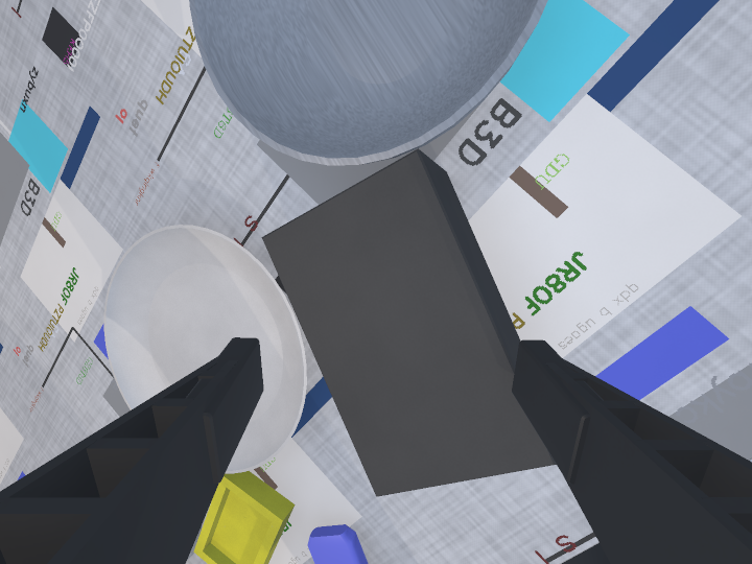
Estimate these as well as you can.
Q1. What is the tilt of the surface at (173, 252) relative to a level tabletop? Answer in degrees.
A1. ~27 degrees

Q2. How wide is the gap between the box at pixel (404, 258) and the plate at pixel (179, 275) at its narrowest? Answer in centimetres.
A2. ~3 centimetres

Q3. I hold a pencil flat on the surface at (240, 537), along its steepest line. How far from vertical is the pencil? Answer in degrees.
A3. ~90 degrees

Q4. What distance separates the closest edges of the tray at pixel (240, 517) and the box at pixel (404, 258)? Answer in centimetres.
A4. ~12 centimetres

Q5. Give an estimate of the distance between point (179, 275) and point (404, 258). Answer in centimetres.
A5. ~19 centimetres

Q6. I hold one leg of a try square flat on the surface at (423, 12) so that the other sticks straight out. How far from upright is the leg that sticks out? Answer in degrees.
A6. ~0 degrees

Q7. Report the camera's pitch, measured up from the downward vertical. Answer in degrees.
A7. ~22 degrees

